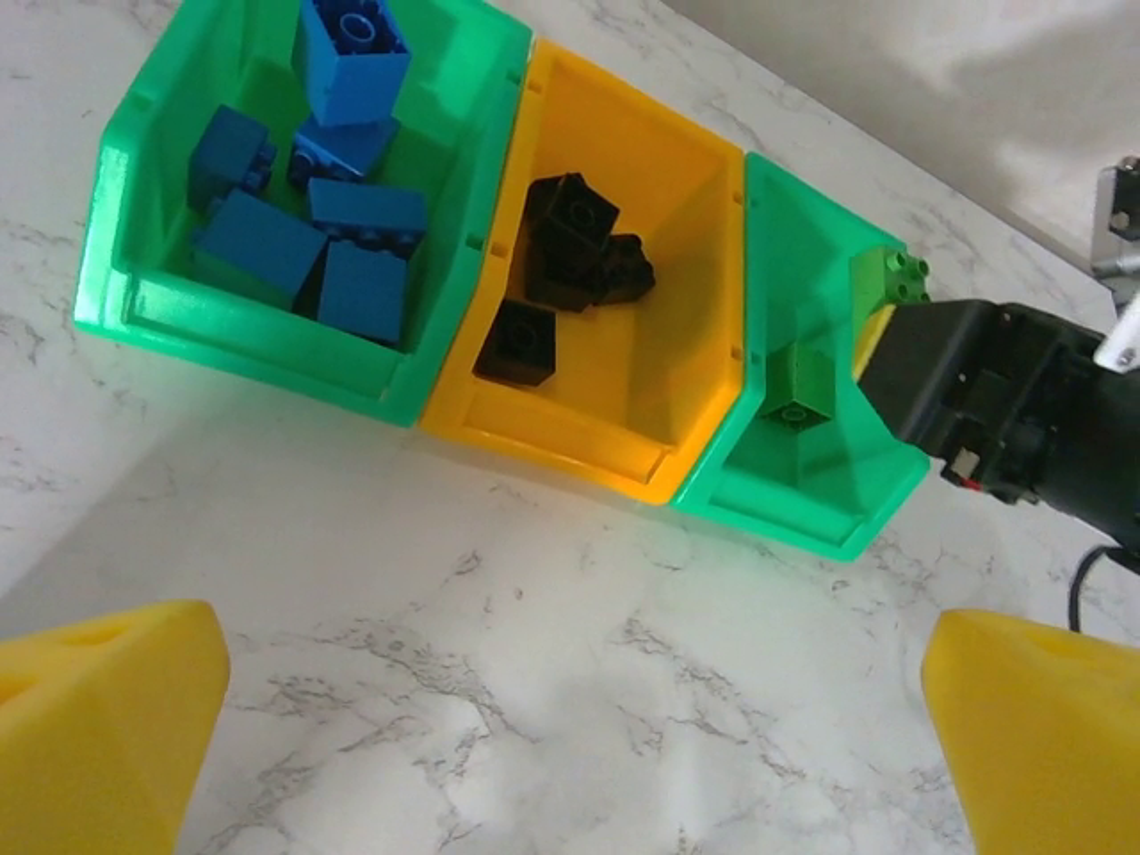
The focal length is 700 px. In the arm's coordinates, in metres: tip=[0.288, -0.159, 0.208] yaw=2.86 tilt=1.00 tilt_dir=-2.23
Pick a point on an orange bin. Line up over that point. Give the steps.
Orange bin: pixel (668, 357)
Spot straight below the gripper: (307, 677)
Offset right in the picture ≈ 0.142 m
Offset up in the picture ≈ 0.151 m
Picture right, in the arm's axes = (cos(yaw), sin(yaw)) = (cos(2.86), sin(2.86)) = (-0.961, 0.278)
Picture up, in the arm's axes = (-sin(yaw), cos(yaw)) = (-0.278, -0.961)
Move = offset right · picture right + offset up · picture up = 0.142 · (-0.961, 0.278) + 0.151 · (-0.278, -0.961) = (-0.178, -0.106) m
Target = tip + move = (0.288, -0.159) + (-0.178, -0.106) = (0.110, -0.265) m
Length of the move = √((-0.178)² + (-0.106)²) = 0.207 m
Already lined up (within 0.02 m)? 0.207 ≥ 0.02, so no
